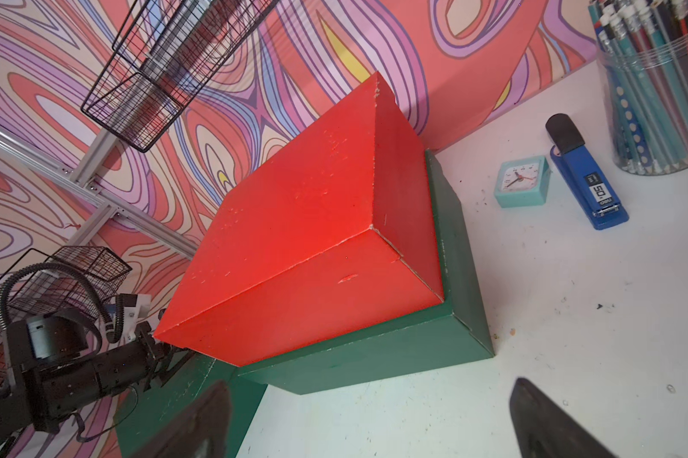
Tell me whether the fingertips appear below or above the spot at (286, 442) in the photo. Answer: In the photo, the fingertips are above the spot at (286, 442).
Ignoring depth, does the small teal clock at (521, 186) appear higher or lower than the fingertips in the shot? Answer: The small teal clock at (521, 186) is higher in the shot.
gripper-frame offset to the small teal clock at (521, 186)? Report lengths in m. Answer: Move the gripper 0.207 metres to the right, 0.040 metres down and 0.329 metres forward.
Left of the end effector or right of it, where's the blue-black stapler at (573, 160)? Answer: Right, as far as I can tell.
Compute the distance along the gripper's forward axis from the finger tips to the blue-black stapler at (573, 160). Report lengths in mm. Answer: 291 millimetres ahead.
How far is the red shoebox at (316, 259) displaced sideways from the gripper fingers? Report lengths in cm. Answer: Looks like 4.7 centimetres to the left.
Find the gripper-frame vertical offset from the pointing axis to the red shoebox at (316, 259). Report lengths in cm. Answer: For the arm to point straight at the red shoebox at (316, 259), its up/down shift in the tool frame is 3.4 centimetres down.
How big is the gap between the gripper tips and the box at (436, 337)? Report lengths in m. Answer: 0.216 metres away.
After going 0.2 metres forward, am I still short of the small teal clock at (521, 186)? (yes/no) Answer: Yes.
